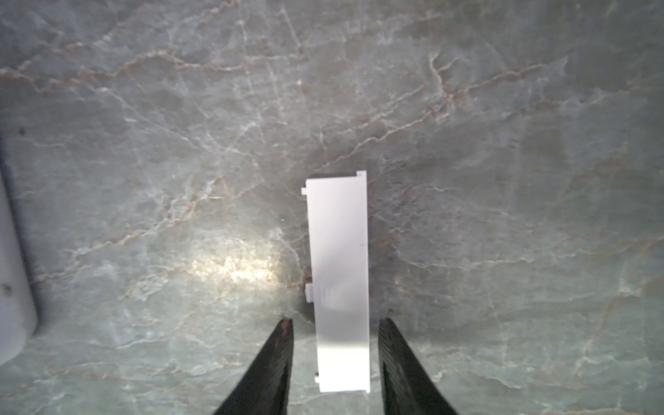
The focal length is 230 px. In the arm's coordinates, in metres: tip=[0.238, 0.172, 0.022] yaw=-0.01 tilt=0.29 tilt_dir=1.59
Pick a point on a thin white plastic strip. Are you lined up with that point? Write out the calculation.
Thin white plastic strip: at (335, 195)
Where the gripper would land: (335, 321)
Gap right in the image ≈ -0.001 m
Gap up in the image ≈ 0.053 m
Image right, in the arm's axes = (cos(yaw), sin(yaw)) = (cos(-0.01), sin(-0.01)) = (1.000, -0.010)
Image up, in the arm's axes = (-sin(yaw), cos(yaw)) = (0.010, 1.000)
Move = gap right × image right + gap up × image up = -0.001 × (1.000, -0.010) + 0.053 × (0.010, 1.000) = (0.000, 0.053) m
Target = tip + move = (0.238, 0.172) + (0.000, 0.053) = (0.238, 0.225) m
Length of the move = √(0.000² + 0.053²) = 0.053 m
Lined up (within 0.02 m)? 0.053 ≥ 0.02, so no
